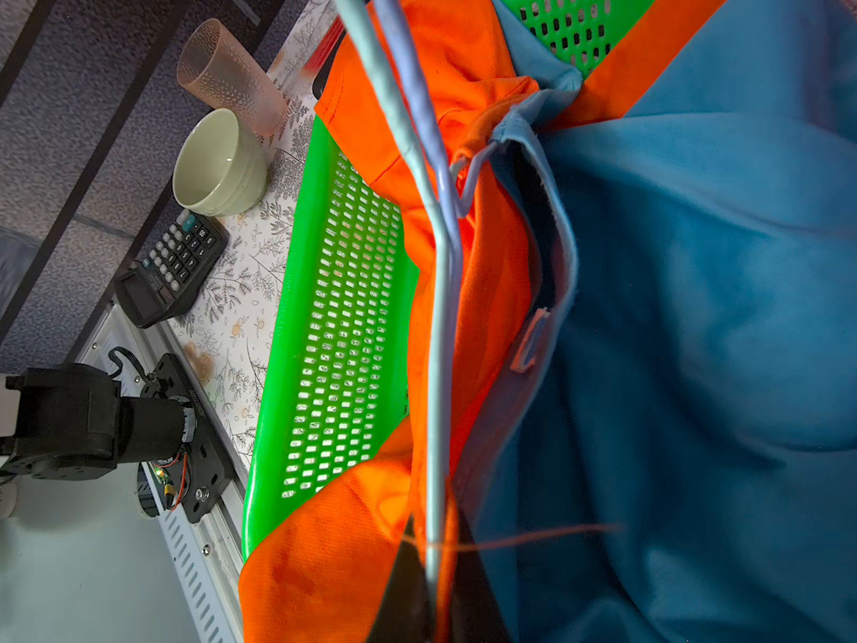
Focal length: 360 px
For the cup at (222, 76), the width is 0.070m.
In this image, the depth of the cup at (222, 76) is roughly 0.389m.
